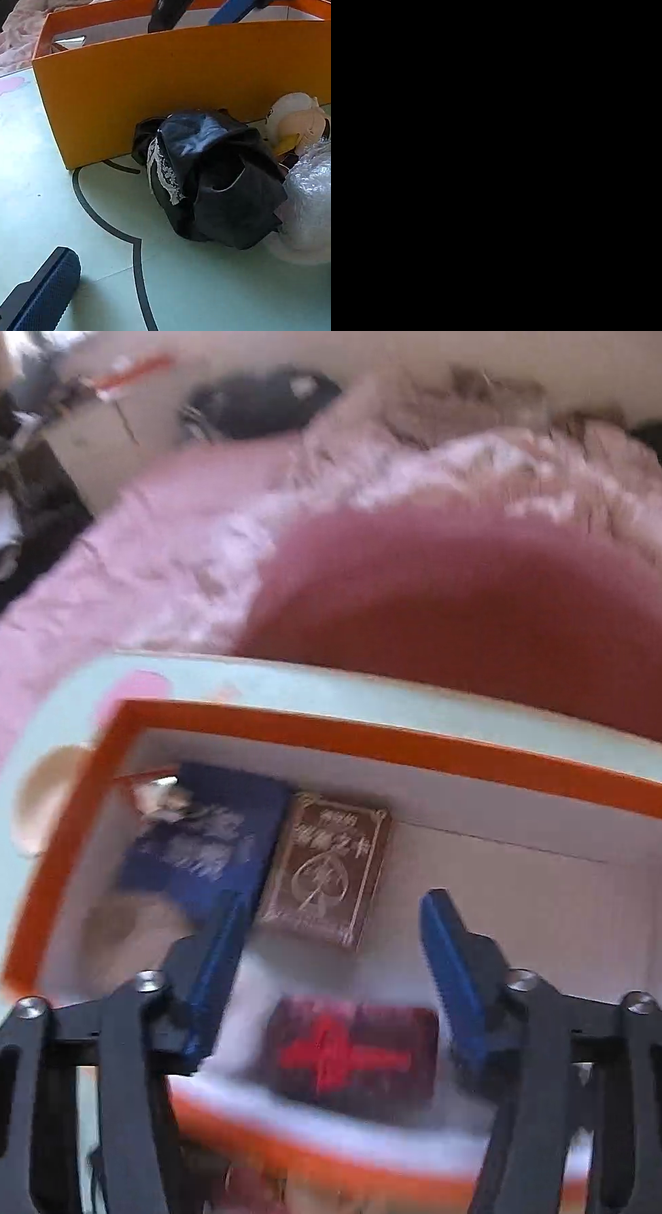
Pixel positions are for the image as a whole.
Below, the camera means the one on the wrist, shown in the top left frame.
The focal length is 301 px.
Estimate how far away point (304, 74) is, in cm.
18.8
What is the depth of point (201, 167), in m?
0.103
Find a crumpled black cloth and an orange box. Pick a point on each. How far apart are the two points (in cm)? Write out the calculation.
Crumpled black cloth: pixel (211, 180), depth ~ 10.2 cm
Orange box: pixel (206, 68), depth ~ 15.7 cm
Difference across the image ~ 5.8 cm
Depth difference = 15.7 - 10.2 = 5.5 cm
Straight-line distance = sqrt(difference across the image**2 + depth difference**2) = sqrt(5.8**2 + 5.5**2) = 8.0 cm
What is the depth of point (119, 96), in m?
0.147
